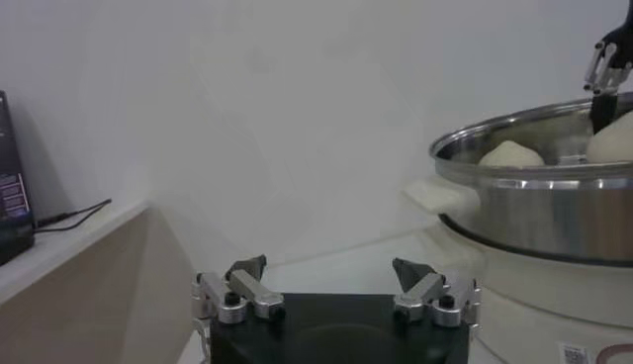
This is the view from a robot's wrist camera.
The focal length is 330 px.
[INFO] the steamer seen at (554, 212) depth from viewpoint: 9.3 inches.
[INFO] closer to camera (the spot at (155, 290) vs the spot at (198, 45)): The spot at (198, 45).
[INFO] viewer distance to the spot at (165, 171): 24.7 inches.
